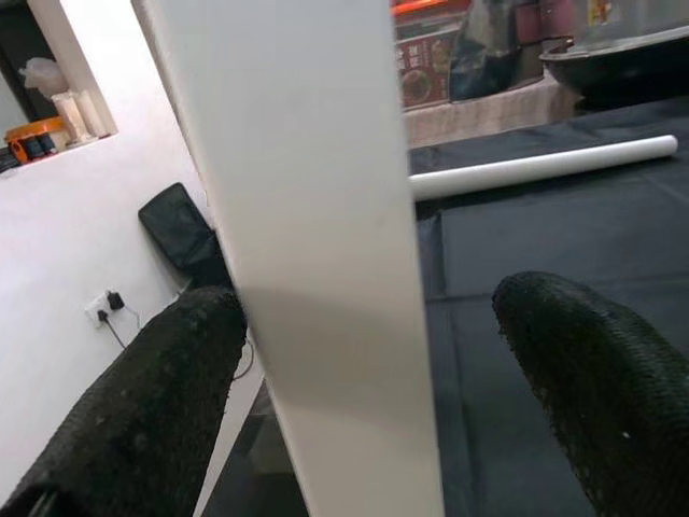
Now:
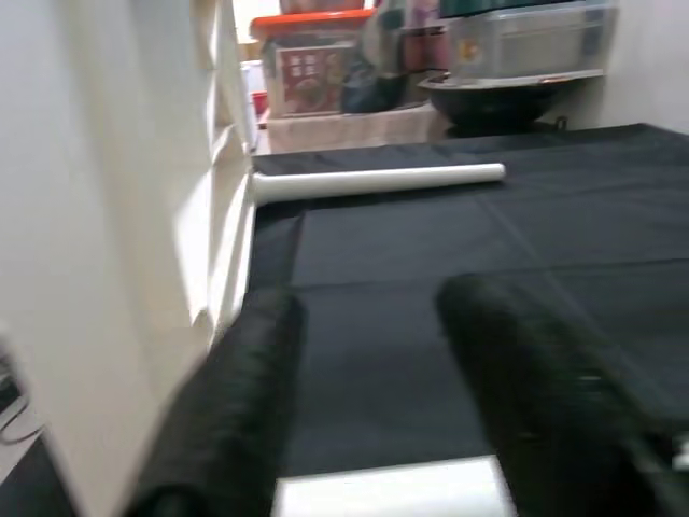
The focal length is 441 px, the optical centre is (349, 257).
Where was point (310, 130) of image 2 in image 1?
[418, 124]
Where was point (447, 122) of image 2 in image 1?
[574, 95]
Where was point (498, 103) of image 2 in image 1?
[643, 65]
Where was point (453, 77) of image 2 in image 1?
[580, 43]
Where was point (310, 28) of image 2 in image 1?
[412, 17]
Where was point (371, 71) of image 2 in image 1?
[480, 52]
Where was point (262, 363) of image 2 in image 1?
on the gripper
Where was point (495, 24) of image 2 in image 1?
out of view
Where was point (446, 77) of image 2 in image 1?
[570, 44]
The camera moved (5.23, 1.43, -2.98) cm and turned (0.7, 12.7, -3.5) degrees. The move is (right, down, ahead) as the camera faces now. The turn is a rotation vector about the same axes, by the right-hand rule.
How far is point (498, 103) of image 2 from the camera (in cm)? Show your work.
In image 1: (643, 65)
Lens distortion: small
Corrected for the turn = (643, 65) rotated by (-0.7, -12.7, 3.5) degrees = (527, 106)
Disparity in x = 527 - 498 = 29 px
Pixels from centre = 527 - 349 = 178 px
Depth = (focal length * move right - pixels from centre * move ahead) / disparity = (441 * 5.23 - 178 * (-2.98)) / 29 = (2306.43 - (-530.44)) / 29 = 2836.87 / 29 = 97.8 cm
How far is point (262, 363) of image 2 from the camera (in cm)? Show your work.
In image 1: it moves with the camera, so can't triangulate
Depth by eye ~ 7.1 cm
